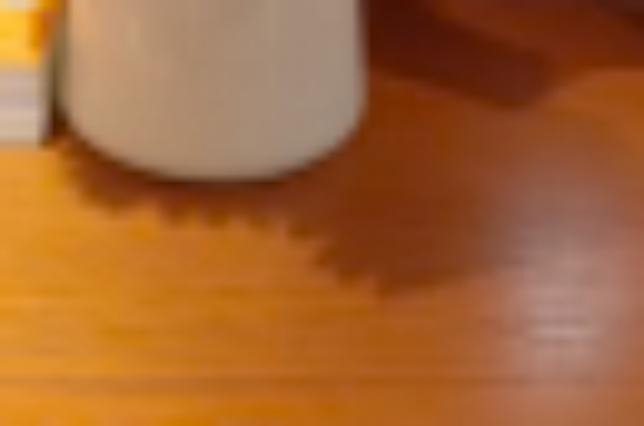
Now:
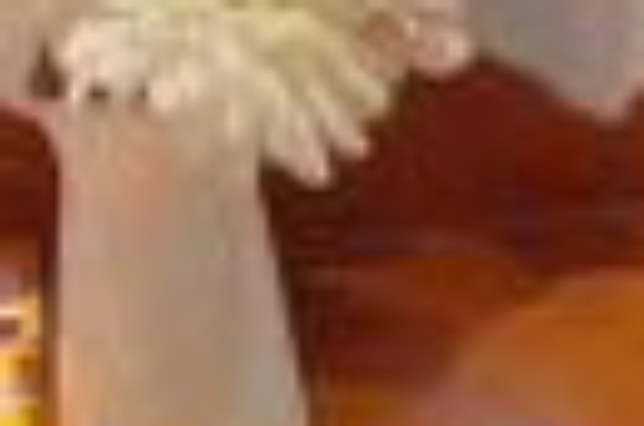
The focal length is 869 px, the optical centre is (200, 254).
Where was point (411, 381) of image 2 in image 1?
[495, 97]
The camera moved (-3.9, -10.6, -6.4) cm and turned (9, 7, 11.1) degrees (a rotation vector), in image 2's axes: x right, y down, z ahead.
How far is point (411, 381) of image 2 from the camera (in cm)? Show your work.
Same point in image 1: (495, 97)
Lens distortion: too large to triangulate
Depth by eye ≈ 48.7 cm
